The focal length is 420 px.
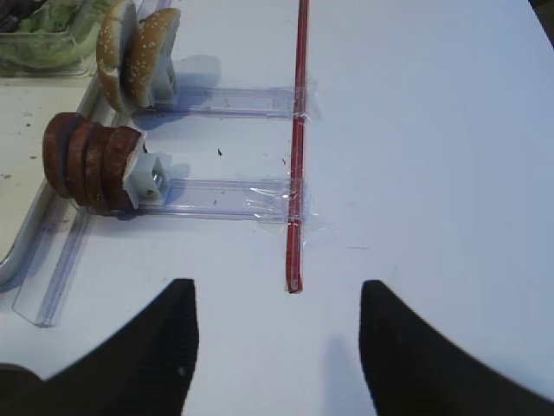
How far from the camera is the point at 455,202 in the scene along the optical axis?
339 millimetres

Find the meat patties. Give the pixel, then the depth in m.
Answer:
(87,165), 0.292 m

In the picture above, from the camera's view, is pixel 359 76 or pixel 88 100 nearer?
pixel 88 100

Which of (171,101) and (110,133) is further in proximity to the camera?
(171,101)

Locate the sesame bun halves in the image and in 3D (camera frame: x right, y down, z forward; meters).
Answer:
[134,52], at (-0.114, -0.112, 0.334)

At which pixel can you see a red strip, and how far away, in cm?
(296, 217), 33.2 cm

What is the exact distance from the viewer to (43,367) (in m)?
0.269

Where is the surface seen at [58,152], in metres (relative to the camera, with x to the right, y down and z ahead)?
(-0.149, -0.028, 0.288)

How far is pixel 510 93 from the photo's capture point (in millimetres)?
411

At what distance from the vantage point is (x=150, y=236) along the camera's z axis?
324 millimetres

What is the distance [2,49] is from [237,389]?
38.1 cm

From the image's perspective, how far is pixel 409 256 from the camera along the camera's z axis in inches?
12.26

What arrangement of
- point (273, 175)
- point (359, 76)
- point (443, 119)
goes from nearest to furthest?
point (273, 175), point (443, 119), point (359, 76)

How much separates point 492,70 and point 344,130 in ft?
0.579

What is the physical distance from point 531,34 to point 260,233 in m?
0.384

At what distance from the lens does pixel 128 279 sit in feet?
0.996

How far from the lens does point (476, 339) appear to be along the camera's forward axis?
276 mm

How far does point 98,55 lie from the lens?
331mm

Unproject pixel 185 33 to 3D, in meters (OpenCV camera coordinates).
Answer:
(-0.105, -0.180, 0.474)

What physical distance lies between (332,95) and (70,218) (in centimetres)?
25.8
